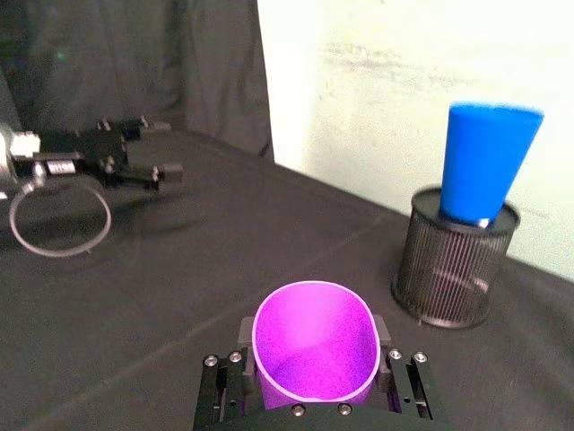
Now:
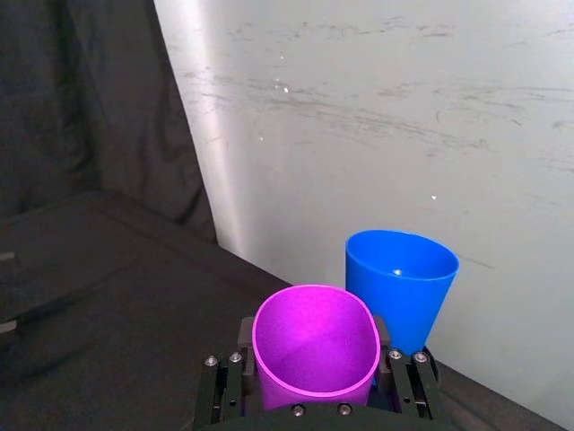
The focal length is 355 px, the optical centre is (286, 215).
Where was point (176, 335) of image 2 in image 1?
[276, 218]
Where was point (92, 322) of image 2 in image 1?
[204, 205]
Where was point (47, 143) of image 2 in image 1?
[149, 81]
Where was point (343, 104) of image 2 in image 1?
[418, 64]
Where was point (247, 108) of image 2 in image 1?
[321, 71]
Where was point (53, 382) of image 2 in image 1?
[183, 233]
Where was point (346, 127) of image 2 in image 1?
[418, 86]
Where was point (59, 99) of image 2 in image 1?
[165, 43]
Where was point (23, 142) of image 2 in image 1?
[132, 77]
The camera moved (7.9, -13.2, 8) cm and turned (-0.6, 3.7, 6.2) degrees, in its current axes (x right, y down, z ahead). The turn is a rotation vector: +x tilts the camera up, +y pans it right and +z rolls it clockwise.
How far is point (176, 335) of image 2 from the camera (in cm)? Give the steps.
In image 1: (276, 218)
Lens distortion: small
Without the rotation = (276, 218) rotated by (0.6, -3.7, -6.2) degrees = (253, 217)
Disparity in y = 217 - 335 = -118 px
Pixels from centre = 217 - 215 = 2 px
Depth = (focal length × move down - pixels from centre × move ahead) / disparity = (355 × (-13.2) - 2 × 8) / (-118) = (-4686 - 16) / (-118) = -4702 / (-118) = 39.8 cm
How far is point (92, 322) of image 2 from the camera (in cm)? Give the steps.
In image 1: (204, 205)
Lens distortion: small
Without the rotation = (204, 205) rotated by (0.6, -3.7, -6.2) degrees = (179, 211)
Disparity in y = 211 - 322 = -111 px
Pixels from centre = 211 - 215 = -4 px
Depth = (focal length × move down - pixels from centre × move ahead) / disparity = (355 × (-13.2) - (-4) × 8) / (-111) = (-4686 - (-32)) / (-111) = -4654 / (-111) = 41.9 cm
